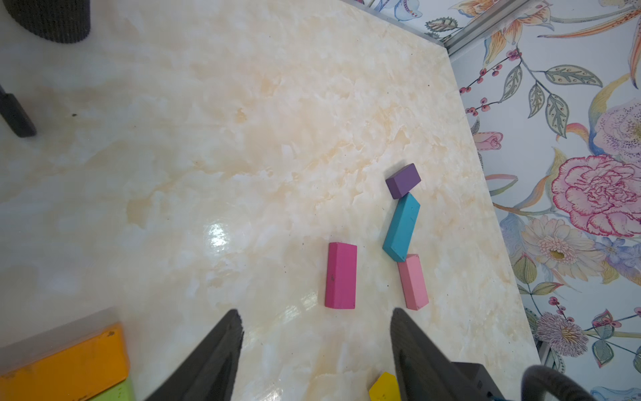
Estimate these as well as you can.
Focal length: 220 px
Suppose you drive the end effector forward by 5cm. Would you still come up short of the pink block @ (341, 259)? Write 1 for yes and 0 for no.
1
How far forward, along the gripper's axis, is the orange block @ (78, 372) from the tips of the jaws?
approximately 0.6cm
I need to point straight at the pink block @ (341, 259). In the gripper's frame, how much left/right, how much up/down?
2.5cm right, 7.2cm down
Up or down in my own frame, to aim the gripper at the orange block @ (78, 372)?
down
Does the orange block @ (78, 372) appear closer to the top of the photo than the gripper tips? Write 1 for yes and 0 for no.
0
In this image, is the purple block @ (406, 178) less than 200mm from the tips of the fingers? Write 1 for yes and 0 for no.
0
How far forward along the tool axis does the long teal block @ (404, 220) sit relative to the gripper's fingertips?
approximately 19.1cm
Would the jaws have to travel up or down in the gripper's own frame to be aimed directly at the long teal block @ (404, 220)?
down
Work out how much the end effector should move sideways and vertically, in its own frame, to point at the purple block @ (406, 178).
12.7cm right, 3.7cm down
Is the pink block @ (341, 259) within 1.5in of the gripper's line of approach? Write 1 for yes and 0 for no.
0
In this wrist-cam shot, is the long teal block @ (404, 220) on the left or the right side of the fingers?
right
